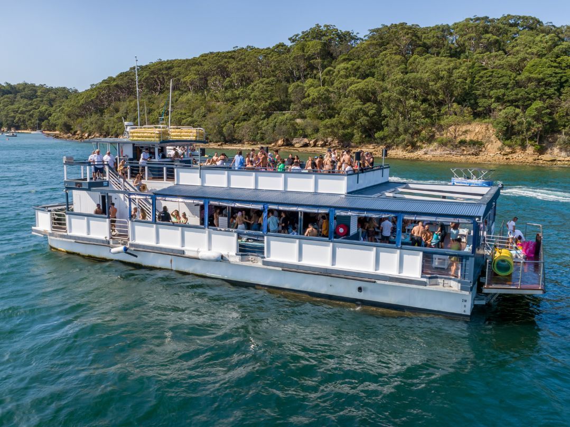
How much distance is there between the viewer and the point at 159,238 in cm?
1846

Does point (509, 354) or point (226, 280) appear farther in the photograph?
point (226, 280)

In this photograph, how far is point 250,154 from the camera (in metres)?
20.3

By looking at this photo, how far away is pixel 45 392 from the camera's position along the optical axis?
1137 cm

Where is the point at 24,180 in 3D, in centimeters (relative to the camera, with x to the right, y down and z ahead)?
(-2877, -362, 5164)

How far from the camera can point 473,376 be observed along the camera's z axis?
12200 mm

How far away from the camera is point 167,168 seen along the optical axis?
834 inches

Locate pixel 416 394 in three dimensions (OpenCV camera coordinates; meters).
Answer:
(3.22, 4.43, 11.45)

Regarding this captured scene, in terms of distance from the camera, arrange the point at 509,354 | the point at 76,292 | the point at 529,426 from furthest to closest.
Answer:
the point at 76,292 > the point at 509,354 > the point at 529,426

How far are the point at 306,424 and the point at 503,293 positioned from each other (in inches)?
300

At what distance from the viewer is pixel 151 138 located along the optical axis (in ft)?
73.7

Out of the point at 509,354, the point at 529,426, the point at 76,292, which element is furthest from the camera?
the point at 76,292

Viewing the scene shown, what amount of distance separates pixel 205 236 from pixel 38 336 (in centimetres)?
635

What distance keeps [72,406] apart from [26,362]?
2.86m

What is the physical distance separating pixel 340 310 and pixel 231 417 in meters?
6.04

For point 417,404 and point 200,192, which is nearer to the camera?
point 417,404

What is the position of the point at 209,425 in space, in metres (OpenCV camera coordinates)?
(-1.66, 4.67, 10.30)

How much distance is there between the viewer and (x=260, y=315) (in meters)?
15.4

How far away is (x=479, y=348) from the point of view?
13458 mm

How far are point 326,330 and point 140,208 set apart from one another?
406 inches

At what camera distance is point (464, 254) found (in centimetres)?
1377

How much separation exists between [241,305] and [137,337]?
3.63 m

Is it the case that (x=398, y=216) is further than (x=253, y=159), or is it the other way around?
(x=253, y=159)
